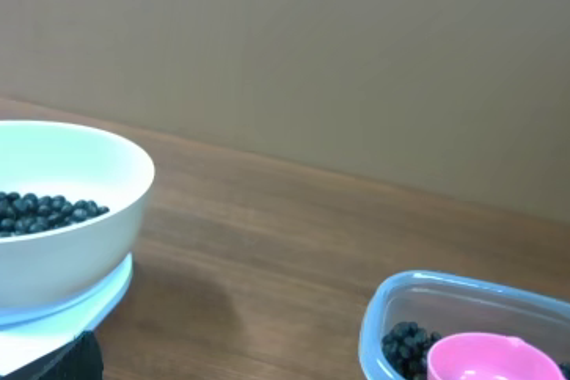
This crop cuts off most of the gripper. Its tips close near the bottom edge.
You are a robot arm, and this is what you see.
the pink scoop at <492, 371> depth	310 millimeters
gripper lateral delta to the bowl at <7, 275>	177 millimeters to the left
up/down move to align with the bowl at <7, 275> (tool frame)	80 millimeters down
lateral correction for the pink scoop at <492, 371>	Right
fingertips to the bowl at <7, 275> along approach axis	143 millimeters
